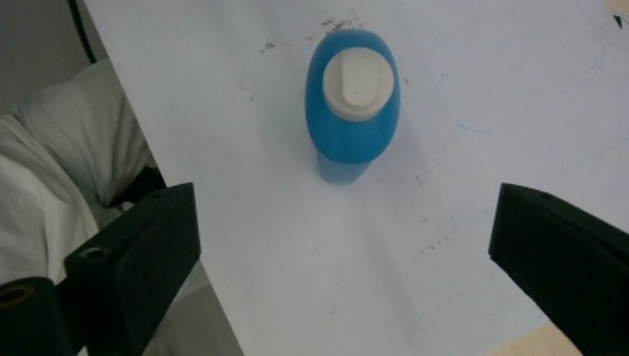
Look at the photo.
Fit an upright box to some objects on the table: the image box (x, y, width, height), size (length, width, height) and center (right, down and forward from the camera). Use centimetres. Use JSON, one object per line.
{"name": "blue bottle", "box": [306, 30, 95, 154], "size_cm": [7.5, 4.8, 19.7], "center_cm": [2.1, -3.6, 23.8]}

